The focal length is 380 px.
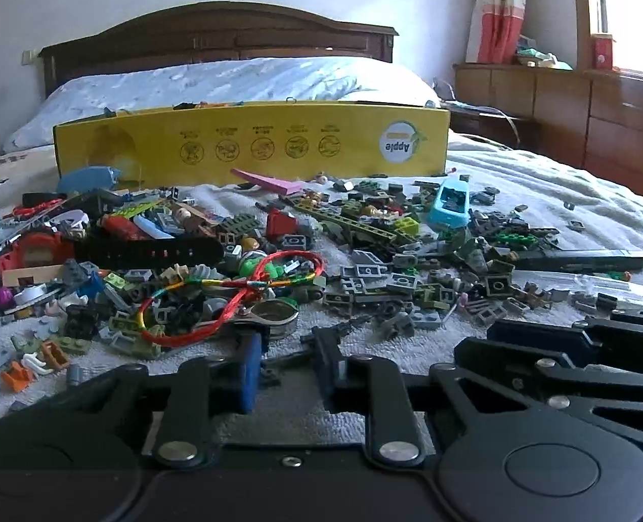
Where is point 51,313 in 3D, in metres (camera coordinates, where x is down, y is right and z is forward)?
(0.031, -0.150, 0.170)

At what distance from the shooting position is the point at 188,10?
1.673m

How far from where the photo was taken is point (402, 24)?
202.1 centimetres

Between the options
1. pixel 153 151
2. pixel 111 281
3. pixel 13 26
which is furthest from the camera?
pixel 13 26

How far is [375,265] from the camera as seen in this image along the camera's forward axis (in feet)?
0.770

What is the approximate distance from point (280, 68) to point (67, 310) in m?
1.564

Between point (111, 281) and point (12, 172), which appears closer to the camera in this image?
point (111, 281)

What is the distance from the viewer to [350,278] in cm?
22.0

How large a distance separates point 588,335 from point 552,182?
1.588ft

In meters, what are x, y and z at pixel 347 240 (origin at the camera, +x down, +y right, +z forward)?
(-0.015, 0.019, 0.272)

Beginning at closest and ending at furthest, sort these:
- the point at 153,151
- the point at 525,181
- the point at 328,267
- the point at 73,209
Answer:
the point at 328,267 < the point at 73,209 < the point at 153,151 < the point at 525,181

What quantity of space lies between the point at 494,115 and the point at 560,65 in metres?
0.686

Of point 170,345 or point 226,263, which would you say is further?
point 226,263

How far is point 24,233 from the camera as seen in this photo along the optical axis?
209 mm

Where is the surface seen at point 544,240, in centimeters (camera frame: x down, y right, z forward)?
(-1.5, 18.5, 27.3)

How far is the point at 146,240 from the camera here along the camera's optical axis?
0.215 meters

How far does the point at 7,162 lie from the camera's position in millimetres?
898

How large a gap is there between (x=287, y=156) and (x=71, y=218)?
0.837ft

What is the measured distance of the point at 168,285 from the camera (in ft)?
0.624

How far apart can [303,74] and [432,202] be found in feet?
4.324

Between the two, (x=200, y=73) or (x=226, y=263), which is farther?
(x=200, y=73)

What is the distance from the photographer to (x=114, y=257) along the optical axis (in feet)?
0.689

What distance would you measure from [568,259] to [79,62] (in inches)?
93.50
